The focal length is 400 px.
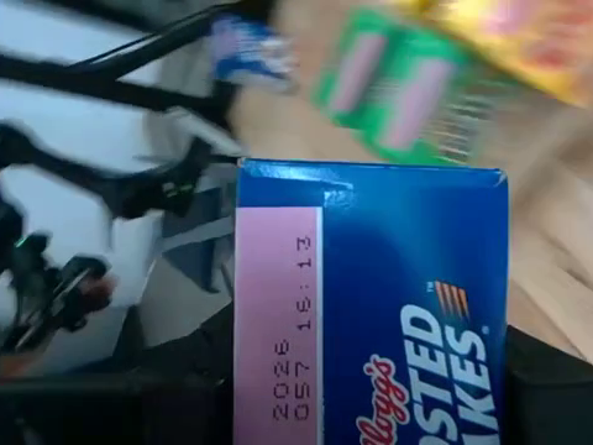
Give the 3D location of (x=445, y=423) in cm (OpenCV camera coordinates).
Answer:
(2.3, 3.1, 6.1)

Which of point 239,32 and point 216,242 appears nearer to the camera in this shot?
point 239,32

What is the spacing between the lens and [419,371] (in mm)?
62

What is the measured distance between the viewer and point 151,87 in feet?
2.19

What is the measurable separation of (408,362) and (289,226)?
29mm

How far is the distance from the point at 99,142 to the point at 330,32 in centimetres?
250.5

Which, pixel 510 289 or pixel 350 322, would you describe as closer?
pixel 350 322

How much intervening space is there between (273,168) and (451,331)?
0.04 m

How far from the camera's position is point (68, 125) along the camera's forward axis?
2535 mm

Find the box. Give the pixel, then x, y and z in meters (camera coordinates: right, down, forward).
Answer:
(368, 322), at (0.012, 0.016, 0.064)

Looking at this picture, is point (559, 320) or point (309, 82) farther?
point (309, 82)

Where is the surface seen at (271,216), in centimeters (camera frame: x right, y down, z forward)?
(-0.4, -0.1, 6.6)

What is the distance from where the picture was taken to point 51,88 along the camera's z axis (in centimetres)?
59.5

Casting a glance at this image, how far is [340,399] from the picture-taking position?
0.207 ft

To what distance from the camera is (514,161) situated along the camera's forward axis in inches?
11.81

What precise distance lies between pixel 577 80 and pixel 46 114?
2.85 m

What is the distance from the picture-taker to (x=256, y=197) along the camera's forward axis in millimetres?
67

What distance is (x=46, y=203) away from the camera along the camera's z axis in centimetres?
230.3
